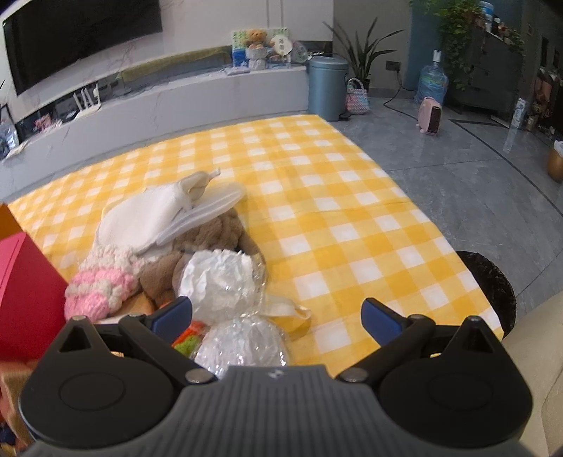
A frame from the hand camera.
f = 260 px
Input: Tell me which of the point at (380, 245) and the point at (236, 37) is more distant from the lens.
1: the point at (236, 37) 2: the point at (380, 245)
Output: 1
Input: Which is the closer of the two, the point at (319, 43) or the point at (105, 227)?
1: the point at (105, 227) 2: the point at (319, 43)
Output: 1
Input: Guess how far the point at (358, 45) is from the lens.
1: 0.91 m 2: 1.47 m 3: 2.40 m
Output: 2
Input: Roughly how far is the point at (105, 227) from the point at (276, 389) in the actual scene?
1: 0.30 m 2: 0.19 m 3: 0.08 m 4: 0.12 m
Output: 1
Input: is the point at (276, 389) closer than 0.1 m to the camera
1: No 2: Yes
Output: 2
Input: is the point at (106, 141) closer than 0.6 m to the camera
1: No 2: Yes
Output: 1
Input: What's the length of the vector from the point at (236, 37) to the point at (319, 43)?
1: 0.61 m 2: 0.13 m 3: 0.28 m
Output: 1
